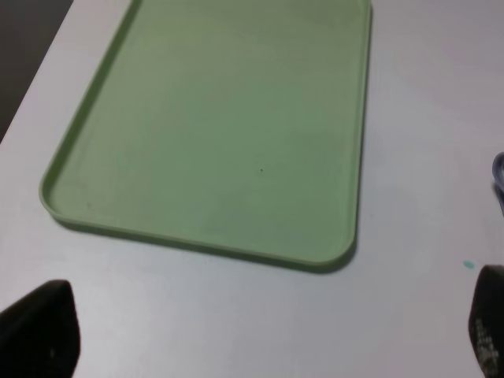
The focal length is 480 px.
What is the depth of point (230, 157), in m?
0.44
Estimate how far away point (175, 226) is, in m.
0.40
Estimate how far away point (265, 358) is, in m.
0.34
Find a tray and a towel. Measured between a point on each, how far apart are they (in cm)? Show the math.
Tray: at (220, 118), depth ~ 47.0 cm
Towel: at (498, 176), depth ~ 43.3 cm
Difference across the image ~ 25.8 cm
Depth difference = 47.0 - 43.3 = 3.7 cm
Total distance = sqrt(difference across the image**2 + depth difference**2) = sqrt(25.8**2 + 3.7**2) = 26.1 cm
